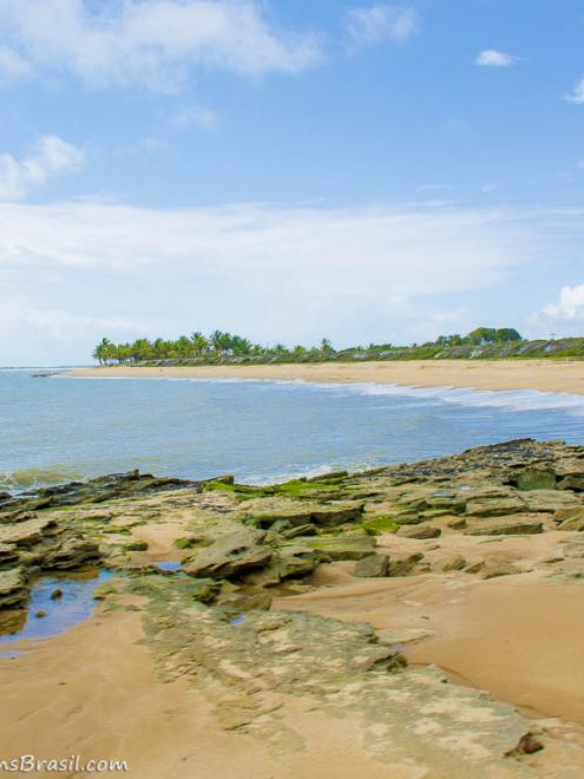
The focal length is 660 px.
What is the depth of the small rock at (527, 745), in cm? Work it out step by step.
Edge pixels: (505, 755), (541, 738)
True size ≈ 20.6 cm
Apparent size = √((541 − 505)² + (755 − 738)²) = 40 px
Distance = focal length × true size / apparent size = 660 × 20.6 / 40 = 339.9 cm
